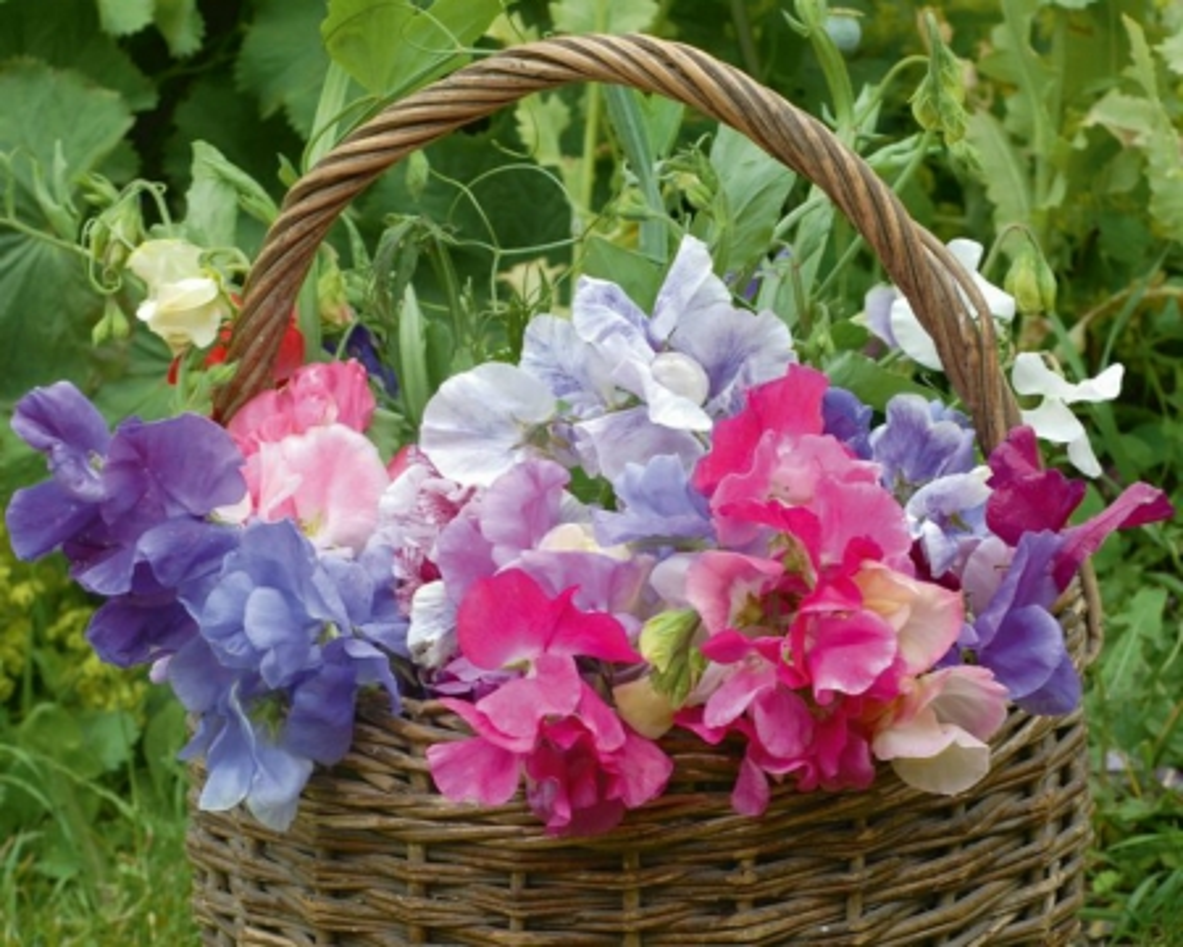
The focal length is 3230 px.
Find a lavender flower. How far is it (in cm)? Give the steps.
Position in the image: (1021, 622)
Opposite edges: (1000, 540), (1044, 711)
Size in the image = sqrt((1044 - 1000)^2 + (711 - 540)^2) = 177 px
Actual size: about 5.0 cm
Distance = focal length * actual size / size in the image = 3230 * 5.0 / 177 = 91.2 cm
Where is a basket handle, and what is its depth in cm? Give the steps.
Position in the image: (642, 74)
Opposite edges: (303, 177), (958, 264)
Size in the image = sqrt((958 - 303)^2 + (264 - 177)^2) = 661 px
Actual size: about 19.1 cm
Distance = focal length * actual size / size in the image = 3230 * 19.1 / 661 = 93.3 cm
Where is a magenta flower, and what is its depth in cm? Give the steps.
Position in the image: (545, 714)
Opposite edges: (492, 577), (590, 832)
Size in the image = sqrt((590 - 492)^2 + (832 - 577)^2) = 273 px
Actual size: about 7.3 cm
Distance = focal length * actual size / size in the image = 3230 * 7.3 / 273 = 86.4 cm
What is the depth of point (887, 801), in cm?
90.3
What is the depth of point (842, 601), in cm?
86.0
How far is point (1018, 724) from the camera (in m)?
0.94
